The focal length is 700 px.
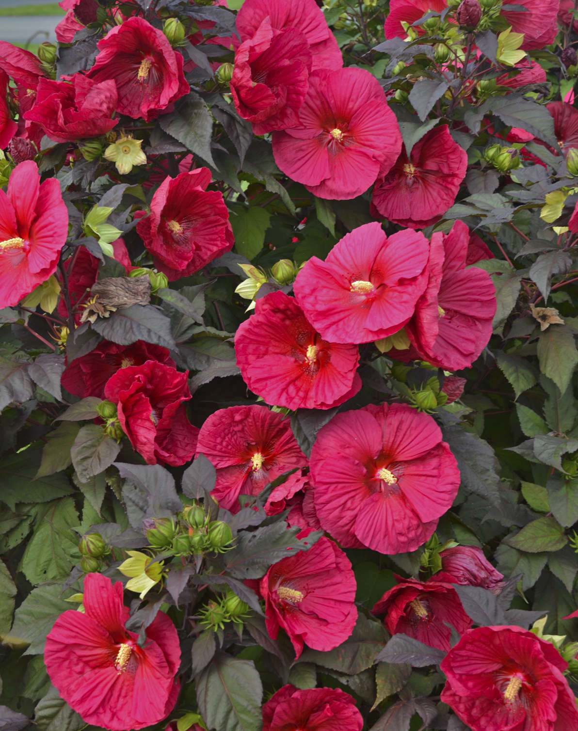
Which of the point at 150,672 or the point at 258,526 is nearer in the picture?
the point at 150,672

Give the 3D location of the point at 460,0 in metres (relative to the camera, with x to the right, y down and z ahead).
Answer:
(0.34, -0.72, 1.38)

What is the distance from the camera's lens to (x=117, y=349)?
48.1 inches

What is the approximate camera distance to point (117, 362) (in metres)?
1.27

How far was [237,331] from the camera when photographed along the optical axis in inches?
42.4

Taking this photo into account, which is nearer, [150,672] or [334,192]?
[150,672]

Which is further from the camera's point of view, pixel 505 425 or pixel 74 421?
pixel 505 425

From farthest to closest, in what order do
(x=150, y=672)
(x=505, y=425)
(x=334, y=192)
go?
(x=505, y=425) > (x=334, y=192) > (x=150, y=672)

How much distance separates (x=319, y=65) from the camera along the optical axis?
145 centimetres

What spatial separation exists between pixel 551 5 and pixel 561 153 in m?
0.30

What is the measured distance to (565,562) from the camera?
1.27m

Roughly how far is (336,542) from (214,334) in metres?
0.44

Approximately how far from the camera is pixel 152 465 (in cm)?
108

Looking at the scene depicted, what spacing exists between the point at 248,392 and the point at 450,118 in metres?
0.72

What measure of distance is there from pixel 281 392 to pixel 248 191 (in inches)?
29.4

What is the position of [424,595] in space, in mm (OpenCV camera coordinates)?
(218, 373, 1126)

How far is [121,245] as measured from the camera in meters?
1.25

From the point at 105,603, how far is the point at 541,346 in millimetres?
913

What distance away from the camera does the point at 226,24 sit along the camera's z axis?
137 cm

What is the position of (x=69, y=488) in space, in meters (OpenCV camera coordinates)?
(-0.41, 0.23, 1.30)

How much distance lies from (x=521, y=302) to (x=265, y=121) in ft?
2.09

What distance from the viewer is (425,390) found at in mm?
1118

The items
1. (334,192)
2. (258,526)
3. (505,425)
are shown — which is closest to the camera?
(258,526)
